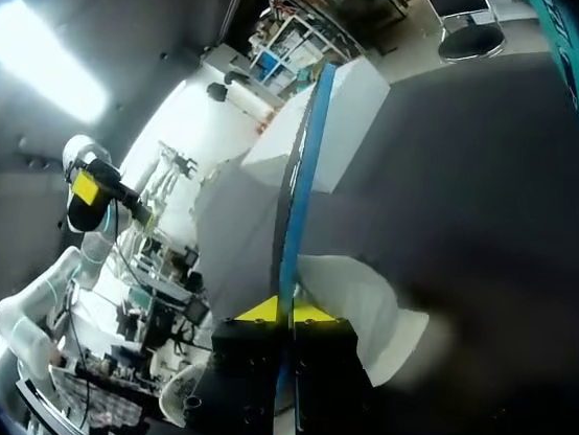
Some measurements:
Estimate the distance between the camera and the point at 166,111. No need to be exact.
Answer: 3.6m
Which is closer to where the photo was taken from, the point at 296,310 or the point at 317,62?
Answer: The point at 296,310
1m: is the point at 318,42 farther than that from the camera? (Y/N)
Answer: Y
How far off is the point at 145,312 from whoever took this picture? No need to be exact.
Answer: 1.8m
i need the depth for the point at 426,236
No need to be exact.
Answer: 0.2m
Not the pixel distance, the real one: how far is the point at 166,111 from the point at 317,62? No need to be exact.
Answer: 3.1m
